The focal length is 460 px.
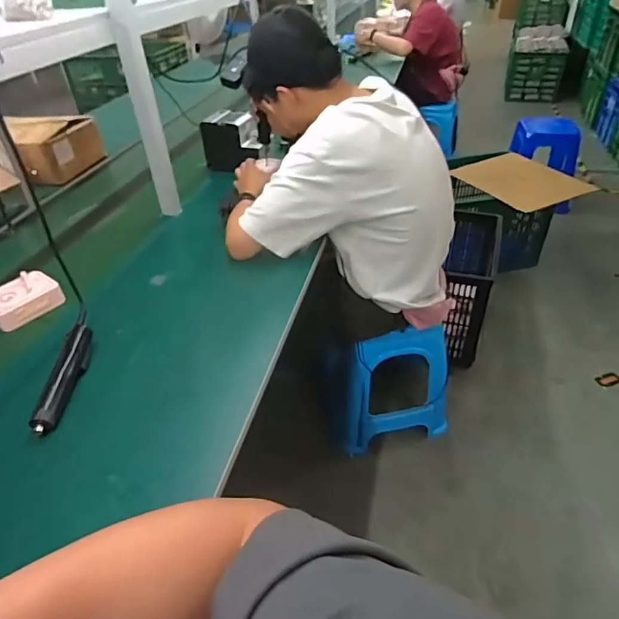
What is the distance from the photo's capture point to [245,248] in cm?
101.0

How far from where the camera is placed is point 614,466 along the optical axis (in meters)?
1.481

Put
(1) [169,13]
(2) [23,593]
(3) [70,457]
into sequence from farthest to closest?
(1) [169,13], (3) [70,457], (2) [23,593]

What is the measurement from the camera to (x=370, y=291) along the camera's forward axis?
109.2 cm

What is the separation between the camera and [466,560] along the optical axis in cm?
124.9

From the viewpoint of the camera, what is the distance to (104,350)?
31.93 inches

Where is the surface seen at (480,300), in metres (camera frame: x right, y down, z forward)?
(0.589, -0.030, 1.600)

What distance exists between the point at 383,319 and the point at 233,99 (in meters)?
1.694

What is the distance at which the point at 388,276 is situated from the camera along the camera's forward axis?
1075mm

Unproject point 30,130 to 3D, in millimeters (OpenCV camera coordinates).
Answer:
(-797, -511, 1327)

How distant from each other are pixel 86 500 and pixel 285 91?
32.67 inches

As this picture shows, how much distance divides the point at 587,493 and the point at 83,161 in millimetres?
1911

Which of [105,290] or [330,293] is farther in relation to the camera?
[330,293]

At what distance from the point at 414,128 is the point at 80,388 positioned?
84.3 cm

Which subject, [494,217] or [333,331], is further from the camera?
[494,217]

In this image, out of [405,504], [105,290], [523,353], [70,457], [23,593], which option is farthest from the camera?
[523,353]

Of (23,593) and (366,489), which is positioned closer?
(23,593)

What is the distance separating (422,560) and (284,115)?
47.71 inches

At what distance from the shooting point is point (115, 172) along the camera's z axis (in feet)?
5.119

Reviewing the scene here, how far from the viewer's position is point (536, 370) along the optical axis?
1648 millimetres

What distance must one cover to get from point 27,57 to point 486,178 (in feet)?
5.953

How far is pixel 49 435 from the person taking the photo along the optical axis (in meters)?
0.679

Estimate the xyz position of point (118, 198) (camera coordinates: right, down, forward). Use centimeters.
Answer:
(-54.6, -31.7, 133.0)
